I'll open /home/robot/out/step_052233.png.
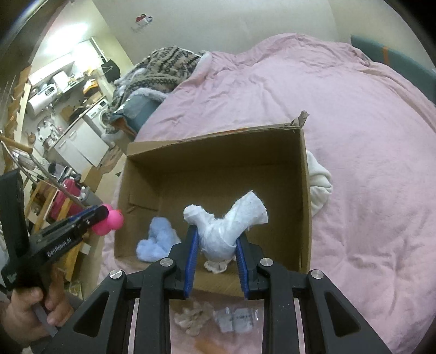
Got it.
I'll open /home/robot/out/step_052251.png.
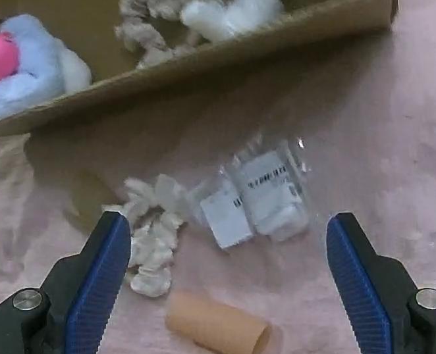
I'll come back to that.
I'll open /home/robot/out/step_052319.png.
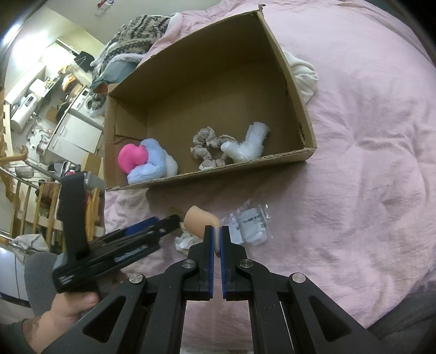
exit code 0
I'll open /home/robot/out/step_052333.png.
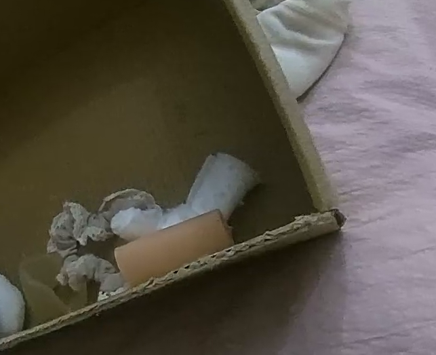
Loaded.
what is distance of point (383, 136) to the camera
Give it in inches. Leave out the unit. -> 8
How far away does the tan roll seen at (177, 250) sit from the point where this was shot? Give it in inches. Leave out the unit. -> 7
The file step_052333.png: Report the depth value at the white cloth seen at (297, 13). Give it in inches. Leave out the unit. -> 9
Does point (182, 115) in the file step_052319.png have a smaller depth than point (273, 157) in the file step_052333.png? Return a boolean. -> false
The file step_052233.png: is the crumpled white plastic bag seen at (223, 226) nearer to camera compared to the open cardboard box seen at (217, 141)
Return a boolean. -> true
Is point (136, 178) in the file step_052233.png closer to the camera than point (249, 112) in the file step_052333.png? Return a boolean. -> false
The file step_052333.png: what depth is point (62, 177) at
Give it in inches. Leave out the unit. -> 10
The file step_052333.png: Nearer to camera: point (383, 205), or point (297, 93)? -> point (383, 205)
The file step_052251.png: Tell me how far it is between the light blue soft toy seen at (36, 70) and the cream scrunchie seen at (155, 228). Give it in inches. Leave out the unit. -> 5
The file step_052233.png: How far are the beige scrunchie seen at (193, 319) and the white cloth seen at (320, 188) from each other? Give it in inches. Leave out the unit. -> 11
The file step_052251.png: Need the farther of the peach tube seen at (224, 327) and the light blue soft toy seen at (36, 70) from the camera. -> light blue soft toy
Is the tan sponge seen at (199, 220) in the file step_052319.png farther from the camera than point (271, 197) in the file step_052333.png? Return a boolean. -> false
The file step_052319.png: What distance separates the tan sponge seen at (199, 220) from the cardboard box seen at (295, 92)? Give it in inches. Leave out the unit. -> 5
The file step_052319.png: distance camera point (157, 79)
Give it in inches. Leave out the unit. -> 9
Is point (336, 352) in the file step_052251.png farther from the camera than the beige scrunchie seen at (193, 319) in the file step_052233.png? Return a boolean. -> false
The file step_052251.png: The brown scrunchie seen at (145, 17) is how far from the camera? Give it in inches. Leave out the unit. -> 9
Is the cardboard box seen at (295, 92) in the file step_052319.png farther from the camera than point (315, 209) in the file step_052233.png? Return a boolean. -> false
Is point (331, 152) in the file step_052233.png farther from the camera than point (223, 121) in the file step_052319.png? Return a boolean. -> true
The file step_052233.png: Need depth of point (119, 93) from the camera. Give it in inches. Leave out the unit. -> 30
